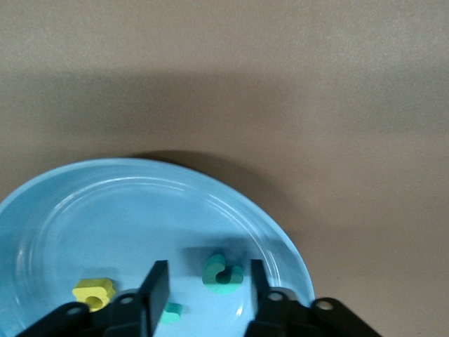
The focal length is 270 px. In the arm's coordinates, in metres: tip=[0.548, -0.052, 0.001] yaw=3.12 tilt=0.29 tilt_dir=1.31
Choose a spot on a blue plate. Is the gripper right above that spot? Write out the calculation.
Blue plate: at (102, 217)
Going straight down, the gripper lands at: (209, 274)
Offset right in the picture ~ -0.063 m
Offset up in the picture ~ 0.035 m
Picture right, in the arm's axes = (cos(yaw), sin(yaw)) = (cos(3.12), sin(3.12)) = (-1.000, 0.022)
Picture up, in the arm's axes = (-sin(yaw), cos(yaw)) = (-0.022, -1.000)
Move = offset right * picture right + offset up * picture up = -0.063 * (-1.000, 0.022) + 0.035 * (-0.022, -1.000) = (0.062, -0.036) m
New position = tip + move = (0.548, -0.052) + (0.062, -0.036) = (0.610, -0.088) m
Distance to move = sqrt(0.062**2 + (-0.036)**2) = 0.072 m
Lined up (within 0.02 m)? 0.072 >= 0.02, so no
